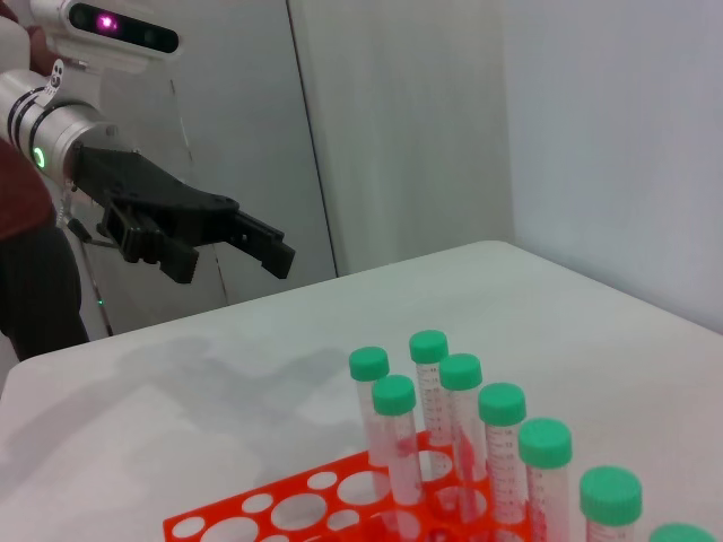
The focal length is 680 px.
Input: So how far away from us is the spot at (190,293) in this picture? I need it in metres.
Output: 1.985 m from the camera.
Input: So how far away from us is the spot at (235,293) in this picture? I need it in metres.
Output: 2.025 m from the camera.
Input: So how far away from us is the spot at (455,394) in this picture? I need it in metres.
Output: 0.342 m from the camera.
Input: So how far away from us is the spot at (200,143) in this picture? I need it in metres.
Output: 1.863 m from the camera.
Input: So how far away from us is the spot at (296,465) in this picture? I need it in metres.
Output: 0.471 m from the camera.
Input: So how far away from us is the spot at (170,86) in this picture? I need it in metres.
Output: 1.794 m from the camera.
